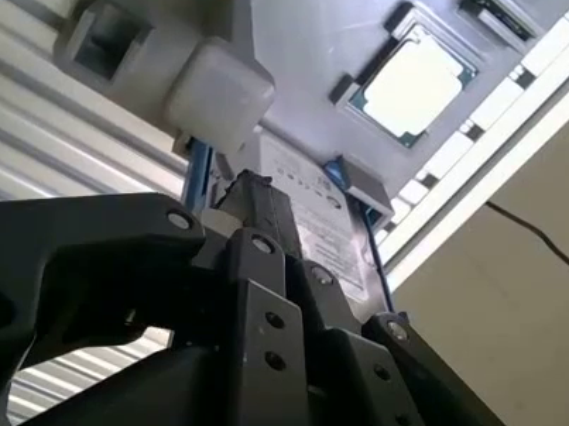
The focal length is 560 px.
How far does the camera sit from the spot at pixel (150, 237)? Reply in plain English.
Looks like 10.2 cm.
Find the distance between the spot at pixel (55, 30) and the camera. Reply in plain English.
Around 30.5 cm.
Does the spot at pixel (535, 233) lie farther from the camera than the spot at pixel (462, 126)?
Yes
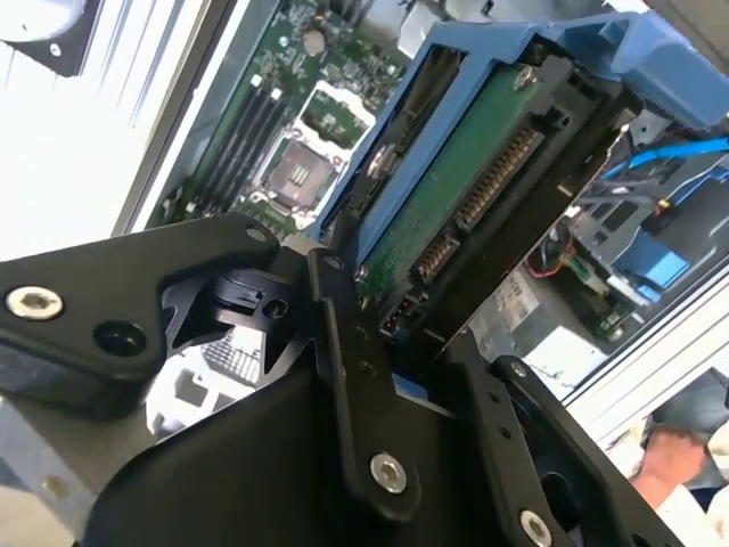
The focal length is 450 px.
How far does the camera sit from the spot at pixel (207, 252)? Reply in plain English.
Looks like 9.4 cm.
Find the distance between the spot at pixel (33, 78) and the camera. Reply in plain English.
Around 45.9 cm.
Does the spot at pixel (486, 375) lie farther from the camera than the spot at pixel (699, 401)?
No
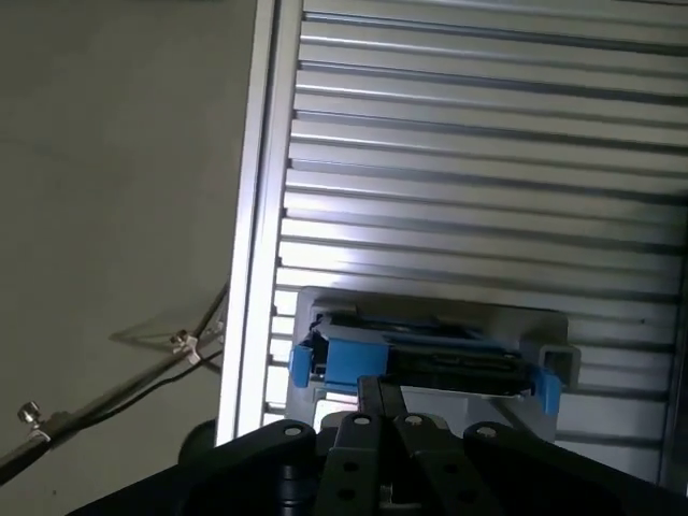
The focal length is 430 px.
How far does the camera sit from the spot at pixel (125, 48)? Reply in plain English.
Looks like 116.3 cm.
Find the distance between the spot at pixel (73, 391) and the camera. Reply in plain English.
Around 115.2 cm.
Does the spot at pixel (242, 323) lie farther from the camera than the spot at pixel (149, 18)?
No
